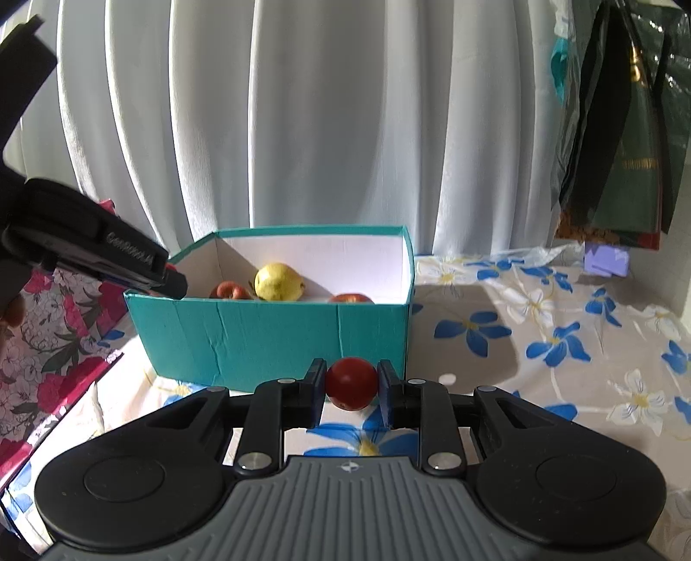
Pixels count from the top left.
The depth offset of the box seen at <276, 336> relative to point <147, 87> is -172 mm.
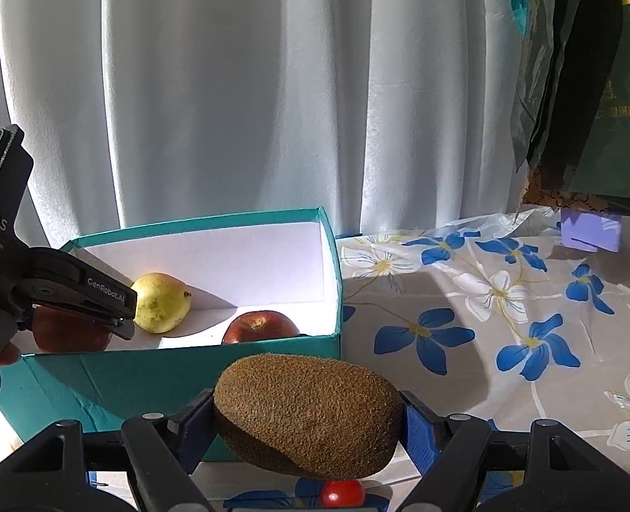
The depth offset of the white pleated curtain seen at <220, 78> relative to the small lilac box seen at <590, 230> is 88 mm.
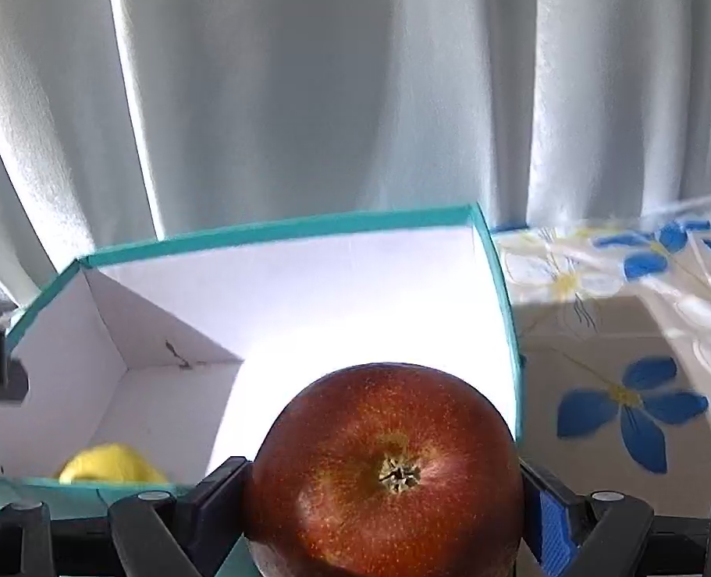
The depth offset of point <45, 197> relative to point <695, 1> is 86 mm.
